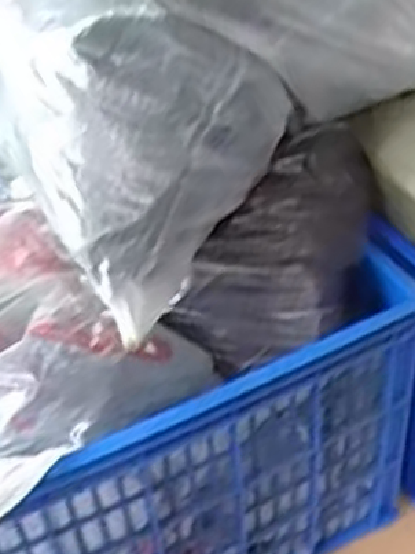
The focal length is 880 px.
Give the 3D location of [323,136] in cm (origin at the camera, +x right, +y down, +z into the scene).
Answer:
(16.4, -19.7, 123.2)

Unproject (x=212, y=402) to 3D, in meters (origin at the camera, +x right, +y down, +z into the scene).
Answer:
(0.007, 0.157, 1.096)

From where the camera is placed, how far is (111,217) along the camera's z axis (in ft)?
3.23

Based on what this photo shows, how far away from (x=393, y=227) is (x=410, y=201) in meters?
0.05

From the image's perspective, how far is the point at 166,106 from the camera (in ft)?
3.23

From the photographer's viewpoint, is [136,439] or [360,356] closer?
[136,439]

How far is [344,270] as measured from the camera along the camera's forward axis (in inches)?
49.54

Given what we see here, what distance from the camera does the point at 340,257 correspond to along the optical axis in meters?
1.25

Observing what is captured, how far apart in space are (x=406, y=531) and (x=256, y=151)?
0.82m

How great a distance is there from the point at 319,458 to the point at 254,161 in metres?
0.48

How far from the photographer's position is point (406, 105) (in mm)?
1178

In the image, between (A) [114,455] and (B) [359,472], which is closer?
(A) [114,455]

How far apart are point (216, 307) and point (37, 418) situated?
27.2 centimetres

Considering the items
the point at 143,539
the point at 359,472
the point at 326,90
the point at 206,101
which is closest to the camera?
the point at 206,101

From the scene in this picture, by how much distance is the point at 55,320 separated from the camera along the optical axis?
3.626 feet

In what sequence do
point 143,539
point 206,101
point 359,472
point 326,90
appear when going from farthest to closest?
1. point 359,472
2. point 143,539
3. point 326,90
4. point 206,101

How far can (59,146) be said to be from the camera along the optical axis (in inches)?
38.91

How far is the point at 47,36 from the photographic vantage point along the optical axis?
97.5cm

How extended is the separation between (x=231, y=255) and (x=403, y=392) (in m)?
0.37

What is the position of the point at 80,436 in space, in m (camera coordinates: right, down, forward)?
(-0.149, 0.189, 1.049)

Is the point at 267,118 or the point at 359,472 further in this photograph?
the point at 359,472

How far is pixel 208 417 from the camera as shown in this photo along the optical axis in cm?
109.8

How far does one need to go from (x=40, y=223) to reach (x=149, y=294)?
0.36 metres
